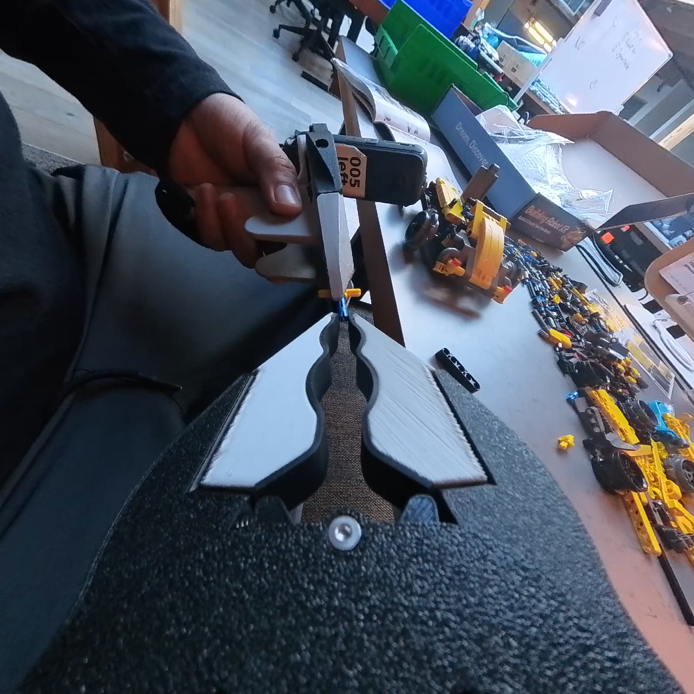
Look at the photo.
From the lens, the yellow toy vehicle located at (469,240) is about 10.6 inches away.
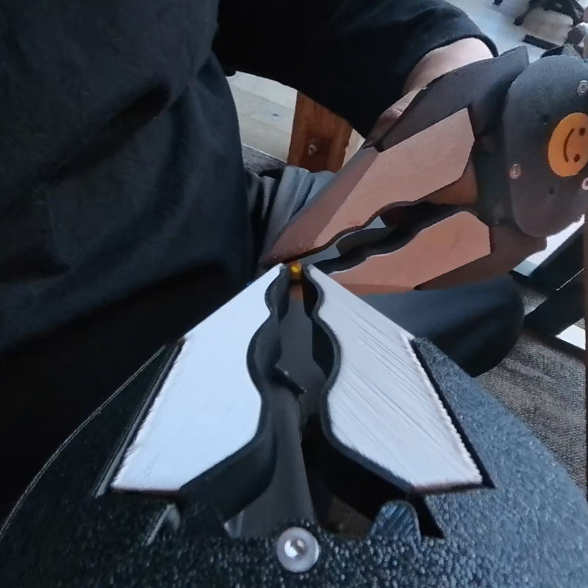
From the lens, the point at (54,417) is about 6.0 inches away.
